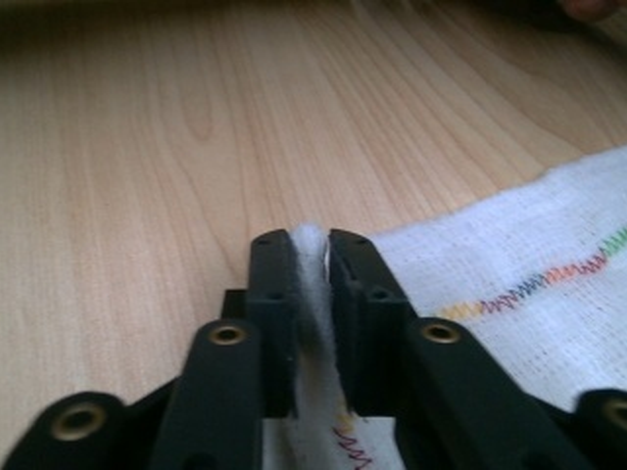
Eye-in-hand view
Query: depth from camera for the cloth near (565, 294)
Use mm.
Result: 102 mm
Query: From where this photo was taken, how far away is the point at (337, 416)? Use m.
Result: 0.083 m
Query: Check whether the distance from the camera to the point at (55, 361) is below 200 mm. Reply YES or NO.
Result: YES
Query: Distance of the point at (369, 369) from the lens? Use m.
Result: 0.074 m
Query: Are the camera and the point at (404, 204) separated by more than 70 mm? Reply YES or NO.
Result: YES
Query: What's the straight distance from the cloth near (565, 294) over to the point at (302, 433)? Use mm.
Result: 67 mm
